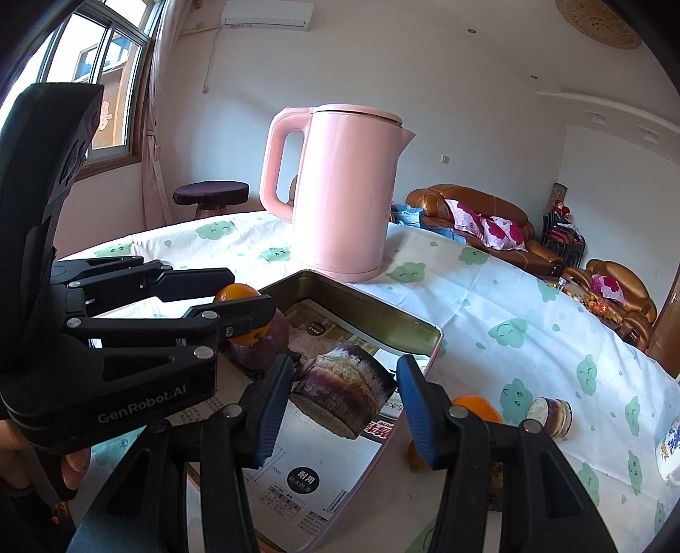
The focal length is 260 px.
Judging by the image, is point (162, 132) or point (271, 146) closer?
point (271, 146)

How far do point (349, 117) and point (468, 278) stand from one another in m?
0.274

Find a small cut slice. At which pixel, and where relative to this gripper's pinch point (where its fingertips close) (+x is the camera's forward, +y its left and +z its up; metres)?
(551, 416), offset (0.017, -0.171, -0.065)

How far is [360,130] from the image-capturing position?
25.9cm

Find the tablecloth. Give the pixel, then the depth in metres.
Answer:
(488, 297), 0.332 metres

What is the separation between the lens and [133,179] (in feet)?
4.526

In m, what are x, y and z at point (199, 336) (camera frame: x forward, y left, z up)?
(0.091, 0.057, -0.017)

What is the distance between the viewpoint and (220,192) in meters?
1.622

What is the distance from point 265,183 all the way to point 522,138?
390.6 cm

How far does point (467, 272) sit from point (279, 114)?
0.354m

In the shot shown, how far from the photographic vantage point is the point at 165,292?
4.92 inches

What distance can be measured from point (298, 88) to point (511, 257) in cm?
254.9

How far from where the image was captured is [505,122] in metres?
2.337

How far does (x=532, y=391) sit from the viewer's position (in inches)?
8.22

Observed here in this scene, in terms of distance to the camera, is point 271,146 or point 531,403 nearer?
point 531,403

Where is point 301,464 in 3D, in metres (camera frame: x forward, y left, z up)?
(0.135, 0.025, -0.105)

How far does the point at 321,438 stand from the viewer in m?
0.153

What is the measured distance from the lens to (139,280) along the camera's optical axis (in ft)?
0.372

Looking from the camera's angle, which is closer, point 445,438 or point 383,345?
point 445,438
